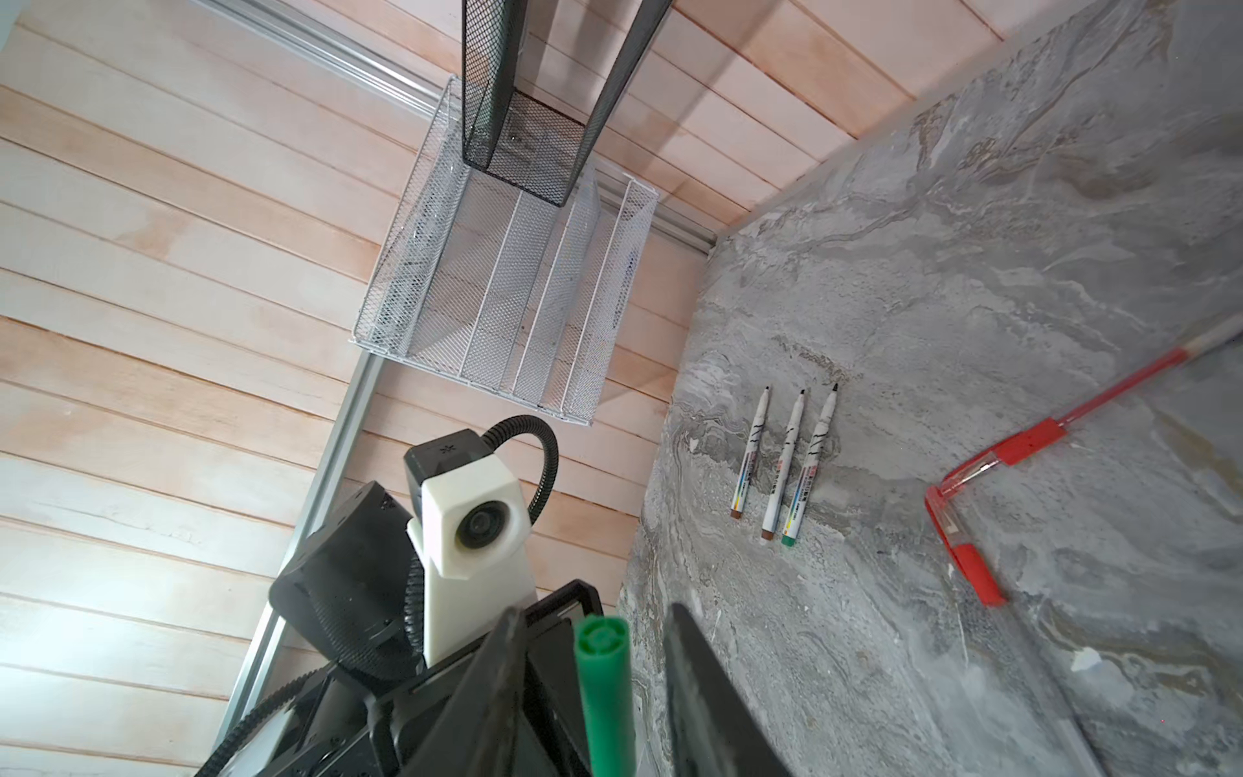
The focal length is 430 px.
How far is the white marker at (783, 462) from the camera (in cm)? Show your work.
Real size ≈ 13.2 cm
Opposite edges: (765, 538), (801, 390)
Size in pixels = √((801 - 765)² + (538 - 390)²) = 152 px
Depth = focal length × real size / size in pixels = 430 × 13.2 / 152 = 37.3 cm
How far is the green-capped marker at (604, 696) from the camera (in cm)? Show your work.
Real size ≈ 1.0 cm
Opposite edges: (580, 697), (631, 695)
Size in pixels = √((631 - 580)² + (697 - 695)²) = 51 px
Depth = focal length × real size / size in pixels = 430 × 1.0 / 51 = 8.4 cm
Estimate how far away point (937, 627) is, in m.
0.252
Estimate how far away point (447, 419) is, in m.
0.642
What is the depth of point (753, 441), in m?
0.448
